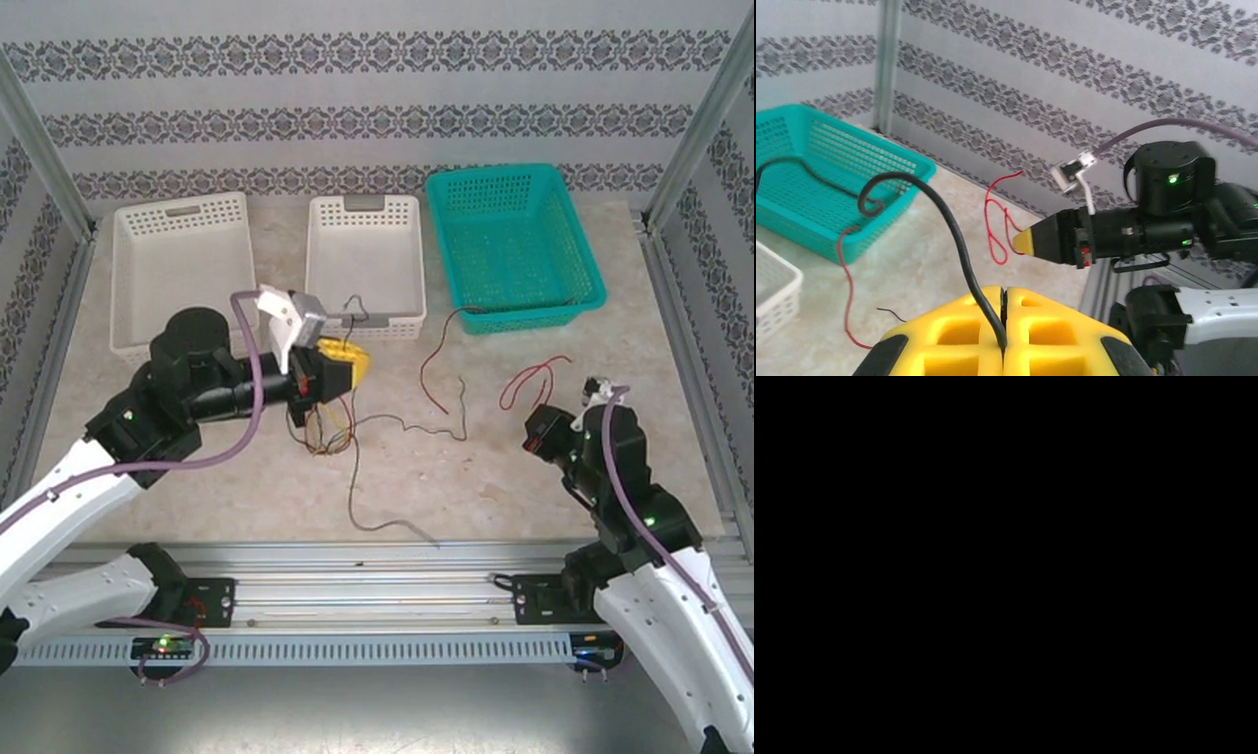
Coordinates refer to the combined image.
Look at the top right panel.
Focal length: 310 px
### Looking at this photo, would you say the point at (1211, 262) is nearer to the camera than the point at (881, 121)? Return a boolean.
true

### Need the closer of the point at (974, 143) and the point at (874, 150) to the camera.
the point at (874, 150)

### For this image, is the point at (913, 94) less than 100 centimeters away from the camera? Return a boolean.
true

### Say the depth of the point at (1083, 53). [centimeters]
62.0 centimeters

